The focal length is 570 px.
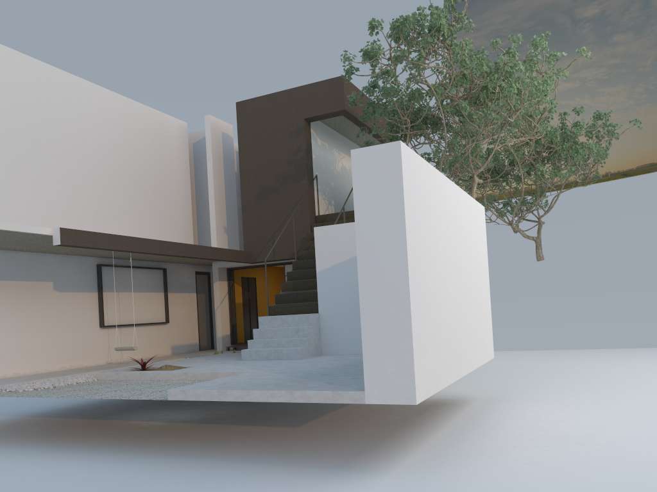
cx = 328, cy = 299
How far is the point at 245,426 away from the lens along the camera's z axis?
25.3ft

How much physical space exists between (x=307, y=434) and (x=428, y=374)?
88.2 inches

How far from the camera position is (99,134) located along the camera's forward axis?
1175 cm

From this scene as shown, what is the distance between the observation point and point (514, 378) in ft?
35.9

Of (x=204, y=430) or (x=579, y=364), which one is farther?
(x=579, y=364)

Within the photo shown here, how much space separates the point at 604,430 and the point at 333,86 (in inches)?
349

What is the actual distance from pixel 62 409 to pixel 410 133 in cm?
821

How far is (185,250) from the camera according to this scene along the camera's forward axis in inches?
432

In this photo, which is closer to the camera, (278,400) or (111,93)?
(278,400)

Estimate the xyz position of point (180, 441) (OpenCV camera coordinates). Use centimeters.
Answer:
(-184, 177, 703)

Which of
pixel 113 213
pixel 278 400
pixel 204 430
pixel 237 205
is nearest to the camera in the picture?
pixel 278 400

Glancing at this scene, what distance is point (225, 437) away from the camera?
7103 millimetres

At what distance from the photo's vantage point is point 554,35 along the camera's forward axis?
2096 centimetres

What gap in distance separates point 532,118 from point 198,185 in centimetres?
840

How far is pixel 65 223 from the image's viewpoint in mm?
10850

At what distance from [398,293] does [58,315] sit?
7.91 metres

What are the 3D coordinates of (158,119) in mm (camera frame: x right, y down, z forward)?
(-4019, -4269, 13416)

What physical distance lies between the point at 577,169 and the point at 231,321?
36.9 ft

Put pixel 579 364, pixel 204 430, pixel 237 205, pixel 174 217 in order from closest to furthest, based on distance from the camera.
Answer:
1. pixel 204 430
2. pixel 579 364
3. pixel 174 217
4. pixel 237 205

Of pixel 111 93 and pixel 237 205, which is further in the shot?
pixel 237 205

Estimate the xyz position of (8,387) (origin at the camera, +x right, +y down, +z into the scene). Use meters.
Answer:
(-4.72, 1.30, 8.35)

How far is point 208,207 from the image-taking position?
48.9 ft

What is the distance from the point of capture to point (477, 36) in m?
22.8
